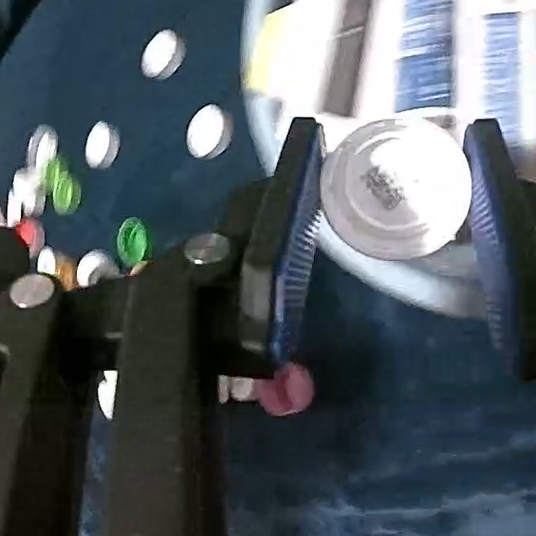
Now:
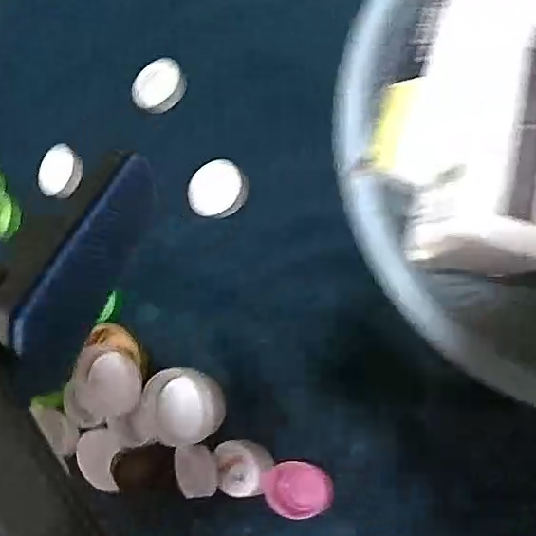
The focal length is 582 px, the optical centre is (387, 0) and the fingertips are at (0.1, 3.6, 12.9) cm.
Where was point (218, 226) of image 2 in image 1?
[215, 162]
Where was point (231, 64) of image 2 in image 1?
[215, 21]
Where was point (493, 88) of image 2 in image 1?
[324, 3]
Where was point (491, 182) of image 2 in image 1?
[314, 86]
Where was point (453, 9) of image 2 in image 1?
out of view
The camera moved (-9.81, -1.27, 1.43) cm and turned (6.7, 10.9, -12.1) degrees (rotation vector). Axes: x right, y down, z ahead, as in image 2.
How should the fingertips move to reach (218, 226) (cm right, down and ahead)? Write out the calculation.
In image 1: (215, 162)
Lens distortion: significant, but it mostly cancels in the depth
With the camera's turn undone = (215, 162) rotated by (-6.7, -10.9, 12.1) degrees = (34, 198)
Disparity in x = 34 - 218 = -184 px
Pixels from centre = 34 - 387 = -353 px
Depth = (focal length * move right - pixels from centre * move ahead) / disparity = (582 * (-9.81) - (-353) * 1.43) / (-184) = (-5709.42 - (-504.79)) / (-184) = -5204.63 / (-184) = 28.3 cm
Right of the camera ≈ -9.0 cm
Down from the camera ≈ 12.0 cm
From the fingertips = (right, down, depth) - fingertips = (-9.0, 12.0, 28.3) - (0.1, 3.6, 12.9) = (-9.1, 8.4, 15.4) cm
Between the fingers? no
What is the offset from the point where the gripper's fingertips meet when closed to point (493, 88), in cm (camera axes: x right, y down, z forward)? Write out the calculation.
In image 1: (324, 3)
Lens distortion: small
With the camera's turn undone = (324, 3) rotated by (-6.7, -10.9, 12.1) degrees = (202, 47)
Disparity in x = 202 - 493 = -291 px
Pixels from centre = 202 - 387 = -185 px
Depth = (focal length * move right - pixels from centre * move ahead) / disparity = (582 * (-9.81) - (-185) * 1.43) / (-291) = (-5709.42 - (-264.55)) / (-291) = -5444.87 / (-291) = 18.7 cm
Right of the camera = (x - centre x) * depth / focal length = (493 - 387) * 18.7 / 582 = 3.4 cm
Down from the camera = (y - centre y) * depth / focal length = (88 - 0) * 18.7 / 582 = 2.8 cm
From the fingertips = (right, down, depth) - fingertips = (3.4, 2.8, 18.7) - (0.1, 3.6, 12.9) = (3.3, -0.8, 5.8) cm
Between the fingers? no
